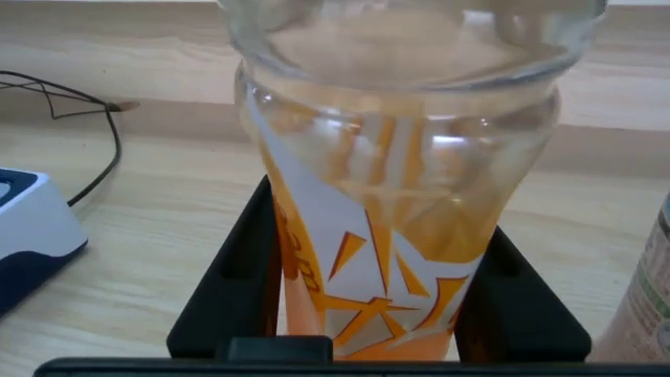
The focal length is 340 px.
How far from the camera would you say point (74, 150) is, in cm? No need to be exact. 42 cm
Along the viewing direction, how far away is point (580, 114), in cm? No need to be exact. 45 cm
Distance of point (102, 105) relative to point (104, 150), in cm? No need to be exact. 19 cm
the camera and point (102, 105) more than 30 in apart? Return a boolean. false
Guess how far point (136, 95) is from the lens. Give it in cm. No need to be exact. 58 cm
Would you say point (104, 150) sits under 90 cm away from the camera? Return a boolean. true
